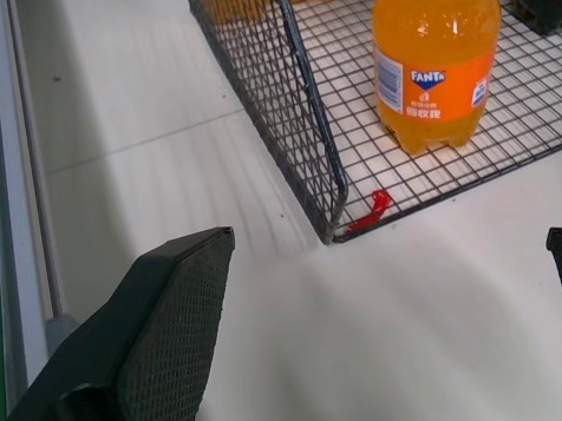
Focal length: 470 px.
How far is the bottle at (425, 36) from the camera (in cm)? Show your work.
True size ≈ 5.9 cm
Edge pixels: (374, 36), (498, 36)
Size in the image = 498 - 374 = 124 px
Distance from the camera = focal length · true size / size in the image = 470 · 5.9 / 124 = 22.4 cm
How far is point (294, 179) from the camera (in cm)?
25.3
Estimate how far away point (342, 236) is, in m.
0.24
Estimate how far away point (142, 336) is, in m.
0.06
